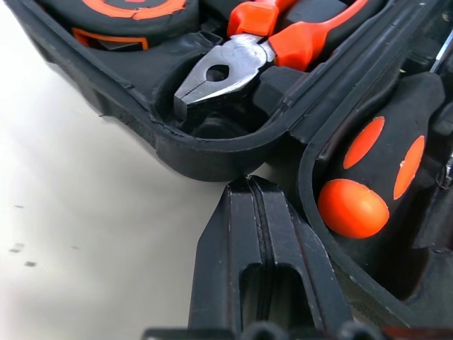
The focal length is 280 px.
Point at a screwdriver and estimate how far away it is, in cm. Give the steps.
Position in the image: (367, 187)
Edges: (358, 134), (415, 173)
Size in pixels = √((415 - 358)² + (173 - 134)²) = 69 px
Real size ≈ 2.3 cm
Depth = focal length · real size / size in pixels = 280 · 2.3 / 69 = 9.3 cm
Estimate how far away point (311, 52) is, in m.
0.10
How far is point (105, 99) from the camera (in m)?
0.09
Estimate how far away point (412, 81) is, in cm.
11.8
